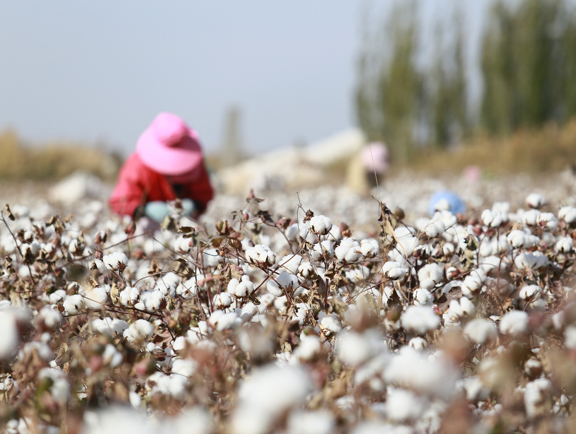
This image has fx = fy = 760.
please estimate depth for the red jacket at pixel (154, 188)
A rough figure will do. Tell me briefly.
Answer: About 14 ft from the camera.
